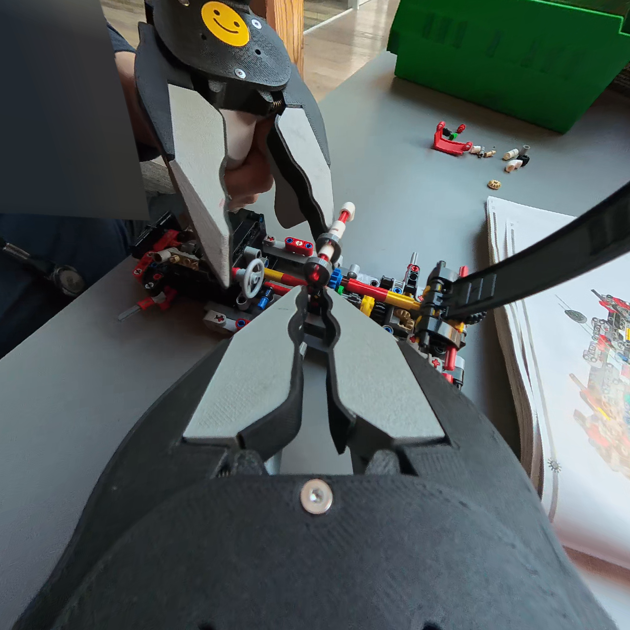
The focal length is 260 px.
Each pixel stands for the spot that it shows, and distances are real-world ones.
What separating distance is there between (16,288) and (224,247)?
22.5 cm

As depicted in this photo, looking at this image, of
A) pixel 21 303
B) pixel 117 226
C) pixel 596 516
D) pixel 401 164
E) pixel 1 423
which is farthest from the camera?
pixel 401 164

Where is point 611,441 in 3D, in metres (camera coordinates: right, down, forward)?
(0.154, 0.066, 0.138)

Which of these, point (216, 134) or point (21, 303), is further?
point (21, 303)

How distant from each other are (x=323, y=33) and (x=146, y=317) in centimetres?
402.1

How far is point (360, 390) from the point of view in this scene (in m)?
0.076

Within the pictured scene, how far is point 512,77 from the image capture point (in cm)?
34.1

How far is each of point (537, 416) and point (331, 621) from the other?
15.3 cm

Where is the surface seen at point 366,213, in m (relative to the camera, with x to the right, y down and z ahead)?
(0.051, -0.100, 0.259)

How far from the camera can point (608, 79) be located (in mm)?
293

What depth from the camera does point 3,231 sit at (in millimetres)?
208

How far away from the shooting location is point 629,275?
0.712 ft

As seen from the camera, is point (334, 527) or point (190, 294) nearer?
point (334, 527)

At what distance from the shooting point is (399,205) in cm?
26.6

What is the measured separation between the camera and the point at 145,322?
0.622 ft

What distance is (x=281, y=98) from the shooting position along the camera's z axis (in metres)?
0.165

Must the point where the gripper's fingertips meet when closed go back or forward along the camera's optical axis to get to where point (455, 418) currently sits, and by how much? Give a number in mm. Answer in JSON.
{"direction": "back", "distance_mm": 84}

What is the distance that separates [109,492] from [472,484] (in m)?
0.075

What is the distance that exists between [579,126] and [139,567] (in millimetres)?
588

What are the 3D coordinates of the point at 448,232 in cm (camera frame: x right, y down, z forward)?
(12.6, -7.7, 24.9)

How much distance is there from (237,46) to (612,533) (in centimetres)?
30.3

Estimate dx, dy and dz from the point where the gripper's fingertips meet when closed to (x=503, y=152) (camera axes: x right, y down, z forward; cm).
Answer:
(23.2, -18.5, 17.1)

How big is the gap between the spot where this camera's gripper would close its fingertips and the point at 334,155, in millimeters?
234

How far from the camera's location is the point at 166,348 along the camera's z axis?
0.180 m

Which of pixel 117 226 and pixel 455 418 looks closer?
pixel 455 418

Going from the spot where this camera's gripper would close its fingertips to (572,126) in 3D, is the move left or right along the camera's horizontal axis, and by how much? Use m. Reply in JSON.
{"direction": "right", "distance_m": 0.331}

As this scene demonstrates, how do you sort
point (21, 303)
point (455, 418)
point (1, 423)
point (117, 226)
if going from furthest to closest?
point (117, 226)
point (21, 303)
point (1, 423)
point (455, 418)
